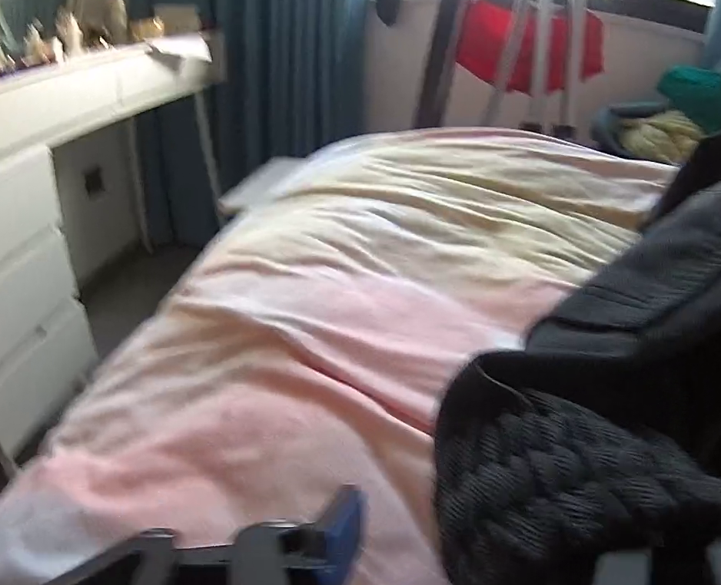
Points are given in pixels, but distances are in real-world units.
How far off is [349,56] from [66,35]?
0.871 meters

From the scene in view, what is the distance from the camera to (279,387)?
0.859 ft

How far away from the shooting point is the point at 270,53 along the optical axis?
69.26 inches

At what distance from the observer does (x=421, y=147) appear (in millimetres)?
577

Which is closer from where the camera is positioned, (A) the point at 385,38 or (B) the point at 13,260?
(B) the point at 13,260

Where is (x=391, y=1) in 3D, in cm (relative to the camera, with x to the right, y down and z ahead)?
(7.1, -93.5, 167.0)

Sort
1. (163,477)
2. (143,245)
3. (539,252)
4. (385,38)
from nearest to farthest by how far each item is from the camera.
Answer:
(163,477)
(539,252)
(385,38)
(143,245)

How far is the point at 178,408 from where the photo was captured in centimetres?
25.4

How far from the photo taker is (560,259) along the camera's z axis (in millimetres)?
404

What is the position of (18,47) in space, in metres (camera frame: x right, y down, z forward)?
(-0.957, -0.693, 1.269)

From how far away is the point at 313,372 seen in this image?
26.4cm

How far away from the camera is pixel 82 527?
0.195 m

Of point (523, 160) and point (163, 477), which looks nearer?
point (163, 477)

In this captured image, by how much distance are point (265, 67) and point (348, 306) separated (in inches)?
66.36

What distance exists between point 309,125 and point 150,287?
737 millimetres

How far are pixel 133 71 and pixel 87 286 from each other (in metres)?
0.800

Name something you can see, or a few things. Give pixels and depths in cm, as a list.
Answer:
- bed (280, 350): 28.3 cm

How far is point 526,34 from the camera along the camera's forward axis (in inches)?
48.89
